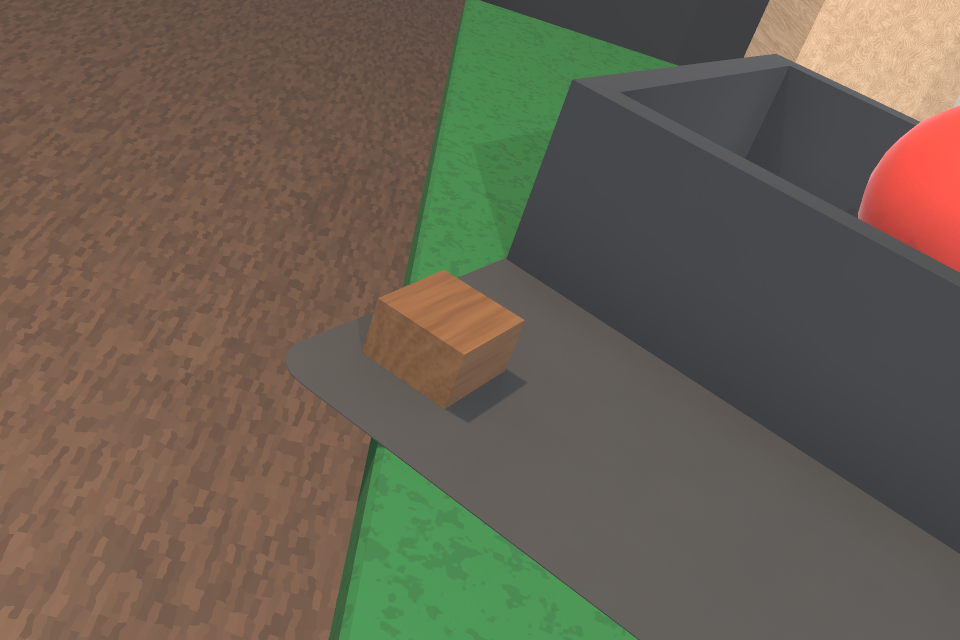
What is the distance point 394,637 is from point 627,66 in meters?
0.557

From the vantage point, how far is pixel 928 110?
1769 mm

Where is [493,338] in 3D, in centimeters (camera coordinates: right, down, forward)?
(0.4, 0.6, 29.8)

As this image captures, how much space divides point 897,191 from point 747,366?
7.4 centimetres

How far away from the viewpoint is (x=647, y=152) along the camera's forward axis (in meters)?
0.344

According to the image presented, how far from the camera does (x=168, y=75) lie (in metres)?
2.051

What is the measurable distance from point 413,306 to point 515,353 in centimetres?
4.9

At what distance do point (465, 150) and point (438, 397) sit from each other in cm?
20.7

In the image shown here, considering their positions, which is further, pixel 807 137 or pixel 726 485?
pixel 807 137

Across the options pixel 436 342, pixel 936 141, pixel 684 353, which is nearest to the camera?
pixel 436 342

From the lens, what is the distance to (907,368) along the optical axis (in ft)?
1.017

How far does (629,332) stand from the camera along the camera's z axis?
36.6 centimetres

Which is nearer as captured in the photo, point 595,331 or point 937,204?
point 937,204

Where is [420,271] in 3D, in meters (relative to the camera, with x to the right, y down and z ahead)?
(-0.022, -0.018, 0.362)

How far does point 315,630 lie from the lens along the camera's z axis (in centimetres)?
99.7

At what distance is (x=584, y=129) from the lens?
14.01 inches

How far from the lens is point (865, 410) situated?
1.053 ft

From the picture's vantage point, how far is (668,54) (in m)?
3.256

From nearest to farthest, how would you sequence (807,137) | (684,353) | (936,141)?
(936,141) < (684,353) < (807,137)

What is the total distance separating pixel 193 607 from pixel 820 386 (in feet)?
2.624

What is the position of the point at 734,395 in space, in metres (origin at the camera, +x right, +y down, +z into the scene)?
(0.088, 0.026, 0.347)

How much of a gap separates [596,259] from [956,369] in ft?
0.412
